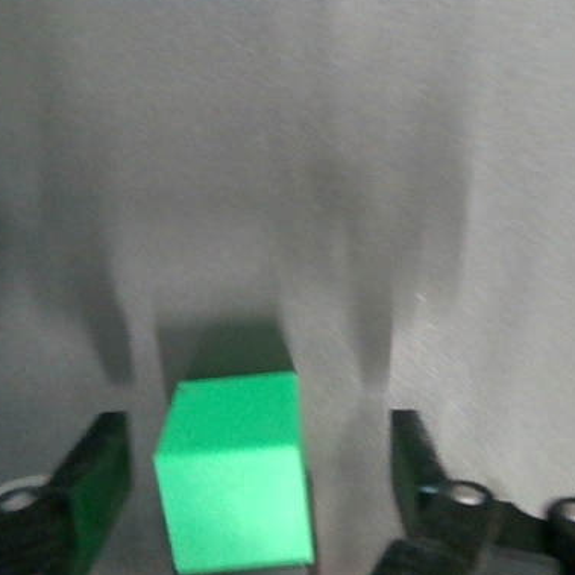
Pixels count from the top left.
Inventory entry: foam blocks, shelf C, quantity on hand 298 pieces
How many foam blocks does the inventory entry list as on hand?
298 pieces

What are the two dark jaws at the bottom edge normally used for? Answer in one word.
Gripping

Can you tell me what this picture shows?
A bright green cube sits on a plain grey surface between the two dark jaws of a gripper, with soft shadows around it.

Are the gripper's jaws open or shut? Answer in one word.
Open

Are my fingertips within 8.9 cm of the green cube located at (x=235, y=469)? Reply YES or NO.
YES.

